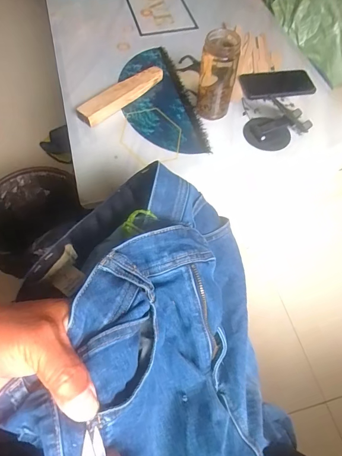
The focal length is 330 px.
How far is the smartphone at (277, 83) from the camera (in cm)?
75.4
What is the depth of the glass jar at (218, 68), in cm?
65.1
